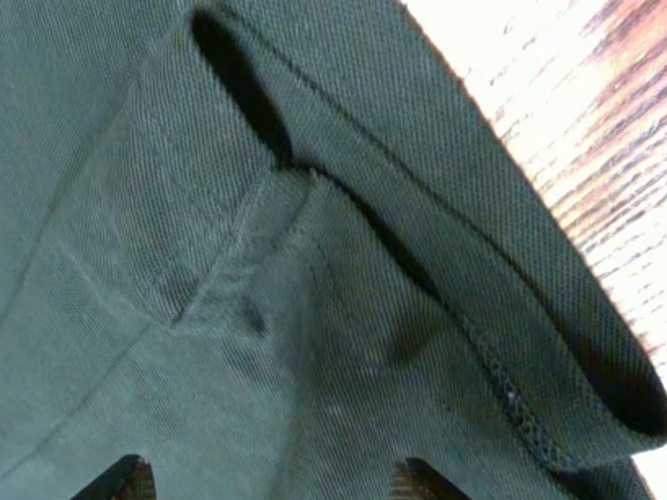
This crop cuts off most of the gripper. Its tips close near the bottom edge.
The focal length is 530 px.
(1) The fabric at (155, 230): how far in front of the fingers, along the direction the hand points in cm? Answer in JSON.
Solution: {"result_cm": 5}
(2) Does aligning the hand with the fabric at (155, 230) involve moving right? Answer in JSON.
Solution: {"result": false}
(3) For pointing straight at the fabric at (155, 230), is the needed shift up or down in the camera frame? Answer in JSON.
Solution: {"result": "up"}
